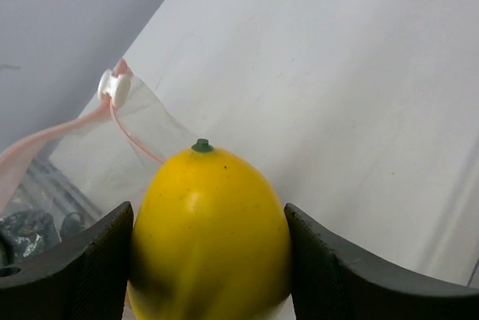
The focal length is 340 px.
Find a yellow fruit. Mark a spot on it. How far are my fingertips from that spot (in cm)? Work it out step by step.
Where the fingertips would meet: at (206, 234), depth ≈ 14.9 cm
Yellow fruit: at (210, 277), depth ≈ 10.9 cm
Ahead = object depth − fingertip depth = 10.9 − 14.9 = -4.0 cm
Right of the fingertips ≈ 0.1 cm
Down from the fingertips ≈ 1.0 cm
Straight-line distance = √(ahead² + right² + down²) = √((-4.0)² + 0.1² + 1.0²) = 4.1 cm
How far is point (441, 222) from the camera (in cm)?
31.0
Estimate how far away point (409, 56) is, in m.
0.387
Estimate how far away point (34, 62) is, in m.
0.566
